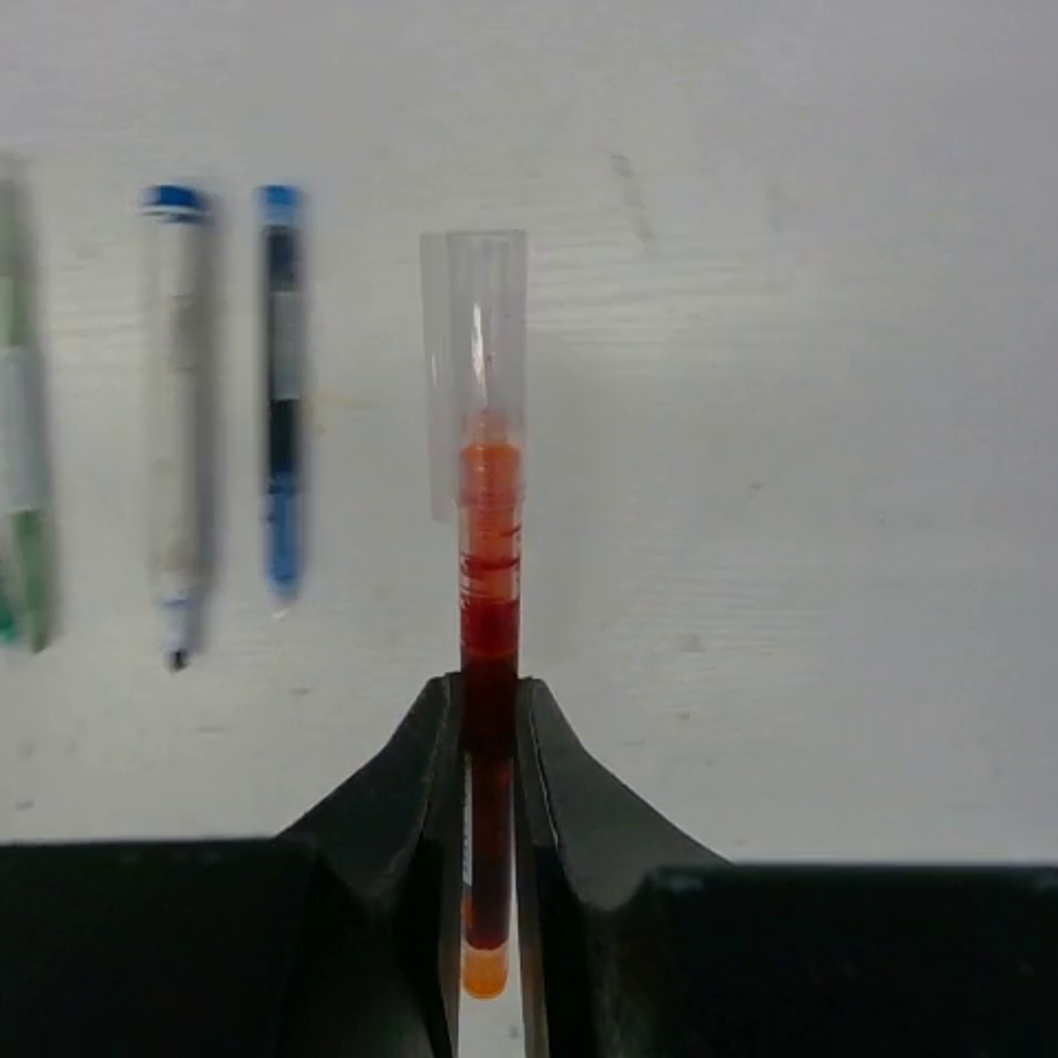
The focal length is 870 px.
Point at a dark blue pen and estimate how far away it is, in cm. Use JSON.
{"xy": [285, 309], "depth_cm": 24.4}
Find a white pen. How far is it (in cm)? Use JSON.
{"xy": [177, 210], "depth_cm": 23.0}
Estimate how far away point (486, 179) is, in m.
0.235
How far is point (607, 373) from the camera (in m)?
0.244
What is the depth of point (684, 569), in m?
0.254
